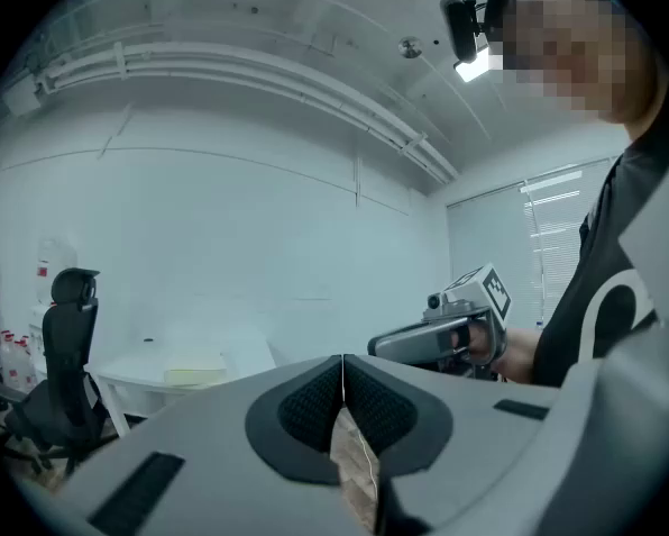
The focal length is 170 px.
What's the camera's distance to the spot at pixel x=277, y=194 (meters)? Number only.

1.334

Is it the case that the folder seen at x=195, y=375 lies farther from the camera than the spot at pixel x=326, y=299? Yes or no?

no

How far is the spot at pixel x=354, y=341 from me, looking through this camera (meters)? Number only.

1.516

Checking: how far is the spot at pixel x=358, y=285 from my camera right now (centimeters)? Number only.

160.3

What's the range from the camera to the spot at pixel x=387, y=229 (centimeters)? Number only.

187.0

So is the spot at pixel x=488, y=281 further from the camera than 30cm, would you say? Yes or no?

no

